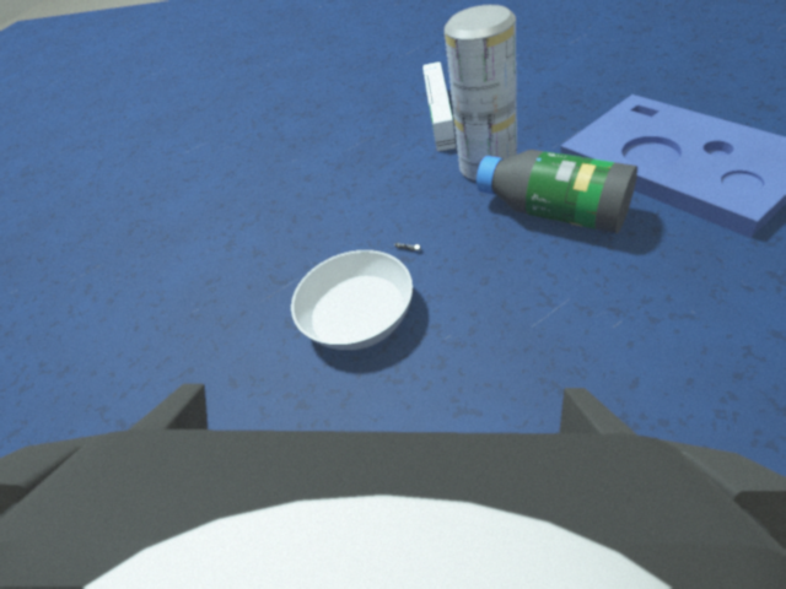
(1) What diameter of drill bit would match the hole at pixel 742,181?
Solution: 2.8 cm
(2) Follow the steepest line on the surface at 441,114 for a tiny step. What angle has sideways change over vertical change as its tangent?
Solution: 89°
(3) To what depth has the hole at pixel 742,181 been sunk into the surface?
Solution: 0.3 cm
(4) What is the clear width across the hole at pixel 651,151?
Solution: 4.5 cm
